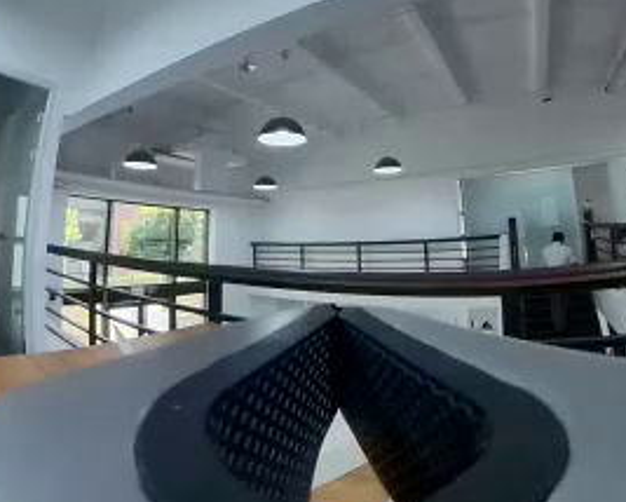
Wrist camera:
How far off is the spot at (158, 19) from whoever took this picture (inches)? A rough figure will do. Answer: It's 78 in away.
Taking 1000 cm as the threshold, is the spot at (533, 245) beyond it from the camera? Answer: nope
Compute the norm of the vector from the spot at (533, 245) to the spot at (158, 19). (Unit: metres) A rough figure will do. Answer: Around 6.98 m.
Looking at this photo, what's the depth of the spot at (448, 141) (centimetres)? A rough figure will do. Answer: Roughly 629 cm from the viewpoint.
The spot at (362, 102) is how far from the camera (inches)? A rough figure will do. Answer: The spot at (362, 102) sits about 226 in away.
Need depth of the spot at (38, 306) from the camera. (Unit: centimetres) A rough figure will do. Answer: Estimated at 265 cm.
